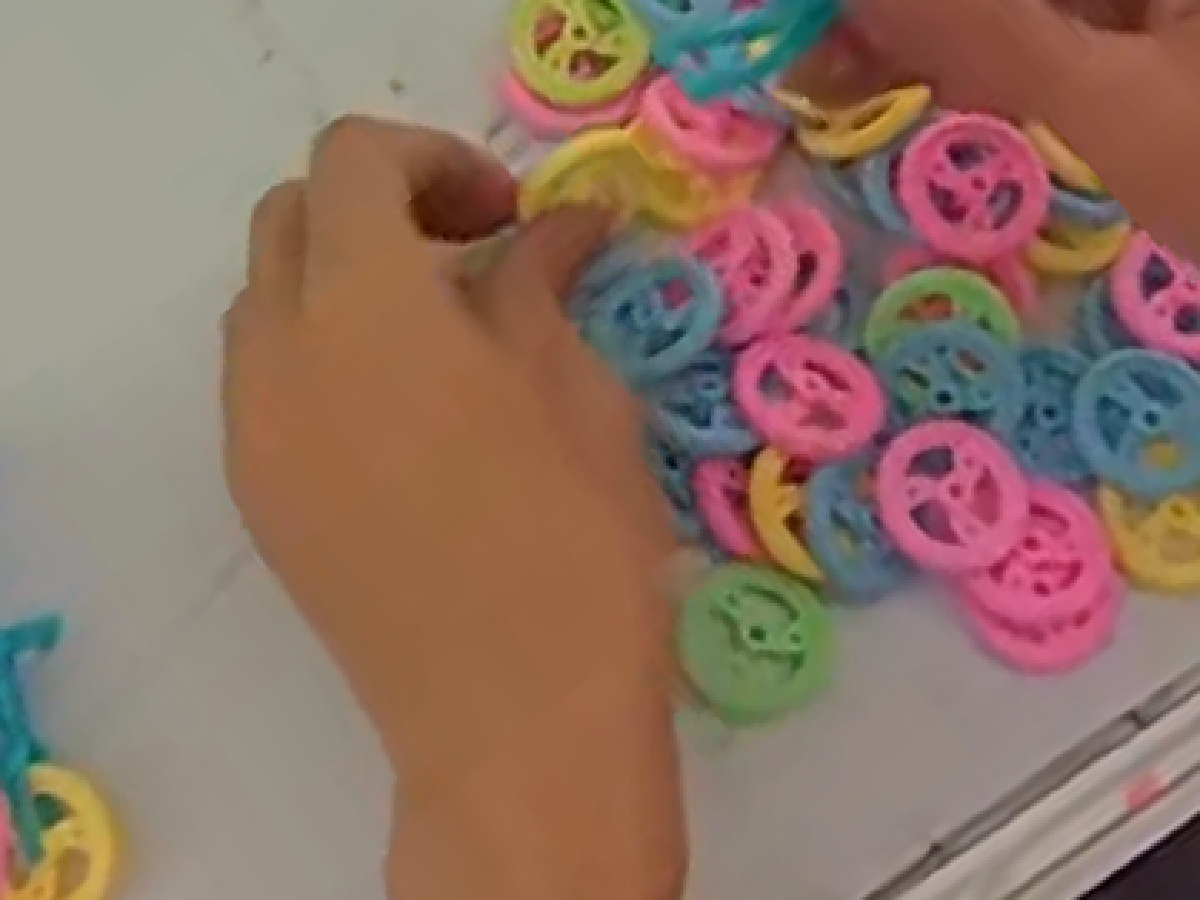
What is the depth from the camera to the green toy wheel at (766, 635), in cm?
34.1
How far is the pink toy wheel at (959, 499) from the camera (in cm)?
34.5
